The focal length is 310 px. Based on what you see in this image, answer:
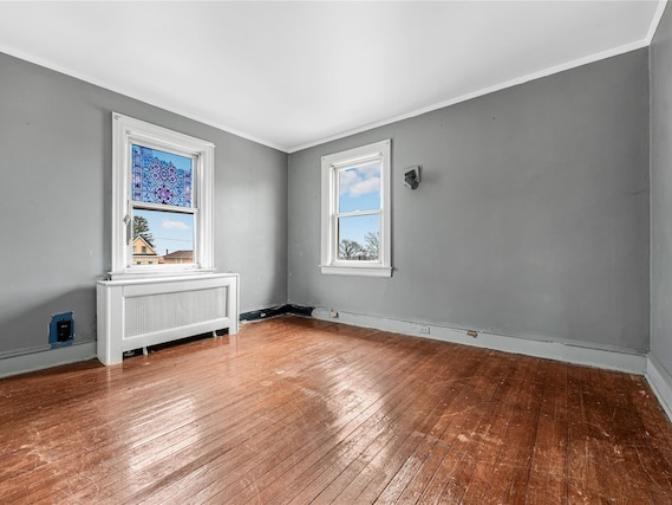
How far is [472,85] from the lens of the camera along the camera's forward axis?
3203 millimetres

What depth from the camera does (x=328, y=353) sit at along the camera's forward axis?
3.05 metres

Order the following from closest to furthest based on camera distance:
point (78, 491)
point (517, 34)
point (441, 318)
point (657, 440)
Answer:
point (78, 491) < point (657, 440) < point (517, 34) < point (441, 318)

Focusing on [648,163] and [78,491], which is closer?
[78,491]

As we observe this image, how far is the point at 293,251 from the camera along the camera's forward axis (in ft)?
16.2

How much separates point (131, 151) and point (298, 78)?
1.96 metres

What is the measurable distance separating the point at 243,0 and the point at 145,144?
2096mm

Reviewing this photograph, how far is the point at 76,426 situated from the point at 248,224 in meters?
3.04

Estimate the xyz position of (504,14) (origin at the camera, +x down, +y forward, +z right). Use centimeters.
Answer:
(-167, 222, 118)

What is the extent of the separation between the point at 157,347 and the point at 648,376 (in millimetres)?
4302

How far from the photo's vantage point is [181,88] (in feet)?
10.1

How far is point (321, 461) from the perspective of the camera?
1.45 m

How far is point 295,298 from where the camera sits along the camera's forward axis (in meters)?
4.88

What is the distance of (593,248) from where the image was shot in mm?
2762

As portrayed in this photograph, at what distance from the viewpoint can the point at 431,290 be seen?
3627 mm

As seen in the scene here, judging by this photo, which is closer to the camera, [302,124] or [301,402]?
[301,402]

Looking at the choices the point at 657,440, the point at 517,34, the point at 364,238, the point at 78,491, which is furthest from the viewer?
the point at 364,238

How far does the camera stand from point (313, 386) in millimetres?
2281

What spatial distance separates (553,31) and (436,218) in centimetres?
181

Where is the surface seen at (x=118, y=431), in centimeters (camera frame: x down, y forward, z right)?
(99, 165, -120)

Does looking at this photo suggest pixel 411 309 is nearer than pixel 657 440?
No

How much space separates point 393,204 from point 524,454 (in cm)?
287

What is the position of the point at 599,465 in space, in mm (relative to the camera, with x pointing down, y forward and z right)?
(986, 1486, 1216)
